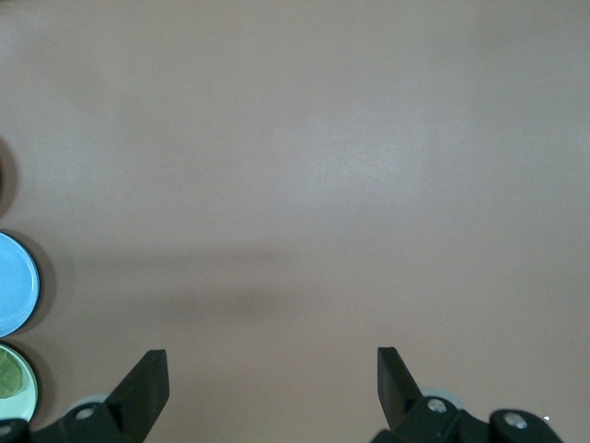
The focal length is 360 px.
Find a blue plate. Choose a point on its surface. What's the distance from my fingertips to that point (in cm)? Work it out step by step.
Where the fingertips would meet: pixel (273, 353), depth ≈ 16.4 cm
Blue plate: pixel (19, 274), depth ≈ 63.4 cm
Ahead = object depth - fingertip depth = 63.4 - 16.4 = 47.0 cm
Right of the fingertips ≈ -48.7 cm
Down from the fingertips ≈ 3.3 cm
Straight-line distance = sqrt(ahead^2 + right^2 + down^2) = sqrt(47.0^2 + (-48.7)^2 + 3.3^2) = 67.8 cm
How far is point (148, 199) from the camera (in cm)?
63.4
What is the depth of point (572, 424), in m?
0.659
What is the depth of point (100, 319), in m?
0.649
